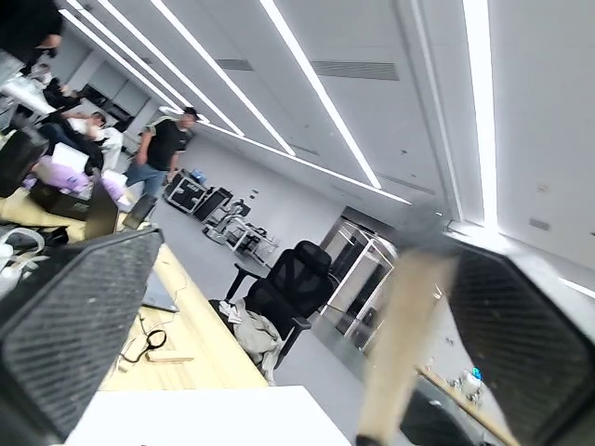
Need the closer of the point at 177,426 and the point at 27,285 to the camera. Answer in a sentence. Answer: Weighing the point at 177,426 against the point at 27,285 for camera distance, the nearer is the point at 27,285.
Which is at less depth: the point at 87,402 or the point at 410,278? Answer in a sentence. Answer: Between the point at 87,402 and the point at 410,278, the one that comes first in depth is the point at 87,402.
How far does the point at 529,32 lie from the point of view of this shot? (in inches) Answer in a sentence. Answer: Relative to the camera, the point at 529,32 sits at a depth of 58.7 in.
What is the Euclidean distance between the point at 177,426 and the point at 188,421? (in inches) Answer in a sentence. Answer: Taking depth into account, the point at 177,426 and the point at 188,421 are 1.1 in apart.
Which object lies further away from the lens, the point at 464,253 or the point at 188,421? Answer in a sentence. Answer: Of the point at 464,253 and the point at 188,421, the one with the larger depth is the point at 188,421.
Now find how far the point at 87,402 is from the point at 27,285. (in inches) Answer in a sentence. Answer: The direct distance between the point at 27,285 and the point at 87,402 works out to 1.1 in.
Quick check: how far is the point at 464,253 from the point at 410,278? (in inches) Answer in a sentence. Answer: A string stretched from the point at 464,253 to the point at 410,278 would measure 0.7 in.
